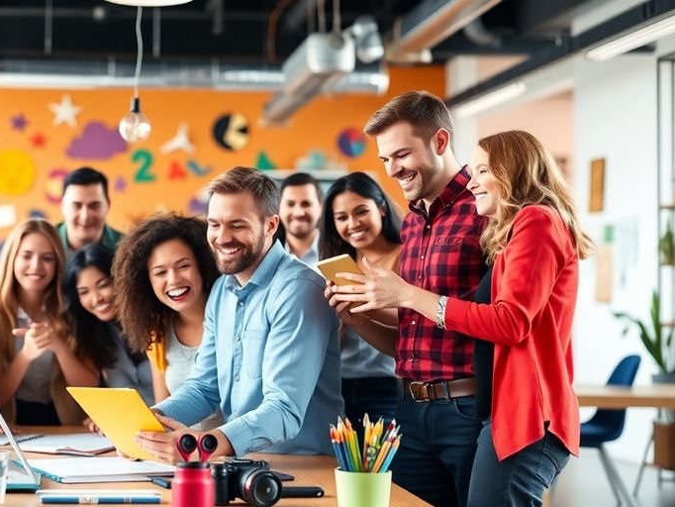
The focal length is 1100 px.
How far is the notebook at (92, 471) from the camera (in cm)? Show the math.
Endpoints: (34, 471), (174, 467)
True size ≈ 32.5 cm
Size in the image = √((174 - 34)² + (471 - 467)²) = 140 px
Distance from the camera = focal length × true size / size in the image = 1100 × 32.5 / 140 = 255.4 cm
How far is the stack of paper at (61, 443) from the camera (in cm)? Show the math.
Endpoints: (19, 444), (113, 444)
True size ≈ 26.0 cm
Size in the image = 113 - 19 = 94 px
Distance from the camera = focal length × true size / size in the image = 1100 × 26.0 / 94 = 304.3 cm
